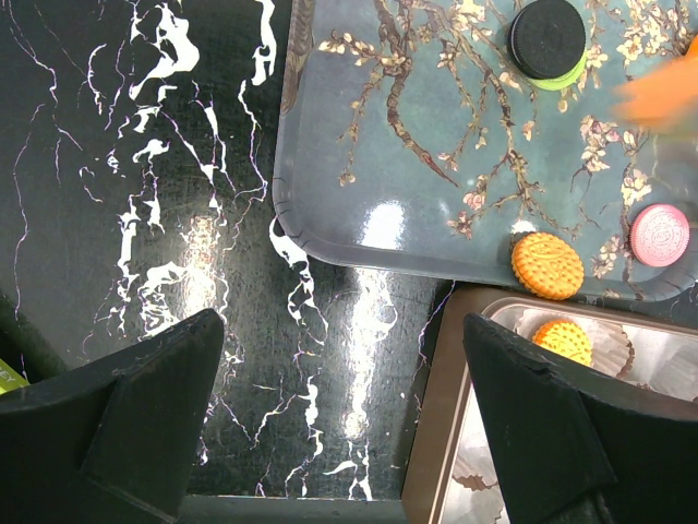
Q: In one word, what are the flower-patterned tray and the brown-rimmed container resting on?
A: Tabletop
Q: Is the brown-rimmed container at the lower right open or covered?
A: Open on top
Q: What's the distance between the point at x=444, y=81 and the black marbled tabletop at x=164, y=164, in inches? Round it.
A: 7 inches
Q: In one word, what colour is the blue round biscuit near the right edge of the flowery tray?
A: Pink
